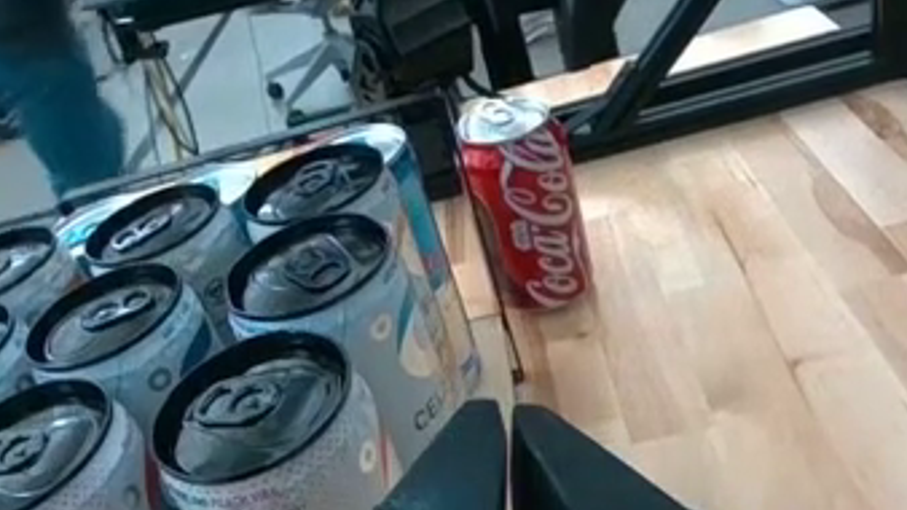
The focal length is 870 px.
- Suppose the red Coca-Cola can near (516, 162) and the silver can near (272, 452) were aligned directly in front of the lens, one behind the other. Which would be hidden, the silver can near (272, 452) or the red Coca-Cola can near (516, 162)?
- the red Coca-Cola can
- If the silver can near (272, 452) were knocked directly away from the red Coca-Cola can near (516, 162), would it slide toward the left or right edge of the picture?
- left
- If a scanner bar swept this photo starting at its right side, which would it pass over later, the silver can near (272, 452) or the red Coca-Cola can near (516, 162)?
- the silver can
